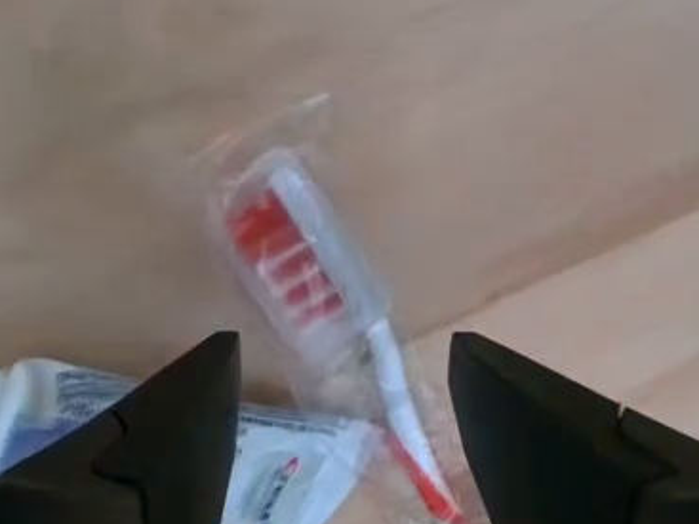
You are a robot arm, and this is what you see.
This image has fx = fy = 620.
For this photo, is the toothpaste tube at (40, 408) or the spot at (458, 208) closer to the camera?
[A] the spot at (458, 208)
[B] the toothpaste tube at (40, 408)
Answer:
[B] the toothpaste tube at (40, 408)
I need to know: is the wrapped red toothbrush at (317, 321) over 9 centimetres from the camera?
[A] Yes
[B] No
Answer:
[A] Yes
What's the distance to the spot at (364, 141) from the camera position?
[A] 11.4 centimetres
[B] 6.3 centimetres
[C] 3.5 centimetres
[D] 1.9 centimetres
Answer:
[A] 11.4 centimetres
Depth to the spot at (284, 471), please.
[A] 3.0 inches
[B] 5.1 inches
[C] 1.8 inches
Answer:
[B] 5.1 inches
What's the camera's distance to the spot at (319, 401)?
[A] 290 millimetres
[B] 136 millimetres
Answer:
[B] 136 millimetres
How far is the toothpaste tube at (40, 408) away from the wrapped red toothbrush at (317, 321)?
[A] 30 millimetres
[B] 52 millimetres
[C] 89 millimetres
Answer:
[B] 52 millimetres
